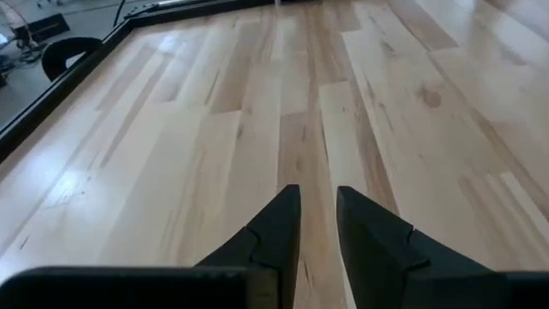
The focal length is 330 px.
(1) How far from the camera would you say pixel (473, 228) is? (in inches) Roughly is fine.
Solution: 8 inches
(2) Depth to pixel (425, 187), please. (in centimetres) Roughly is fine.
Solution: 24 centimetres
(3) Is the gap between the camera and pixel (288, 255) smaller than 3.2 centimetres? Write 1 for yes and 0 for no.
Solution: 0
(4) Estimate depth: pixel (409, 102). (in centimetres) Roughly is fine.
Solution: 32 centimetres
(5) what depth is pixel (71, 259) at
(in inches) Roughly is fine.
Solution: 10 inches
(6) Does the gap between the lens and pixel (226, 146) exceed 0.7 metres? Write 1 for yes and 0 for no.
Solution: 0
